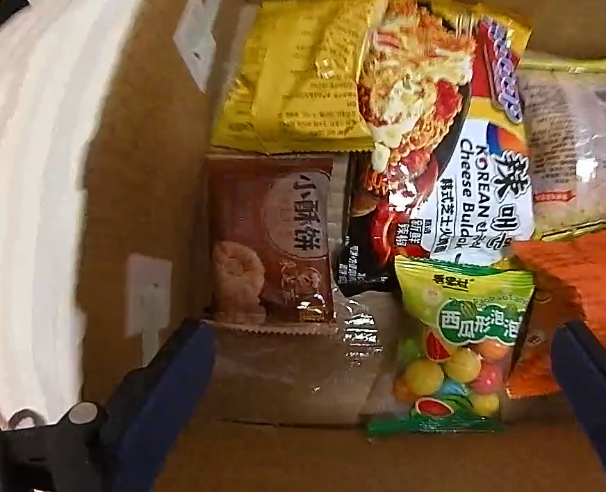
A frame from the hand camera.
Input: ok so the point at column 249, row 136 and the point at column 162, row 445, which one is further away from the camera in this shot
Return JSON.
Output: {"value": "point at column 249, row 136"}
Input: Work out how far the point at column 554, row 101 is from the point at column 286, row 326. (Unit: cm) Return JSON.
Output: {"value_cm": 18.6}
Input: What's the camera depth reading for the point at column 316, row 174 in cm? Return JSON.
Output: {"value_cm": 20.6}
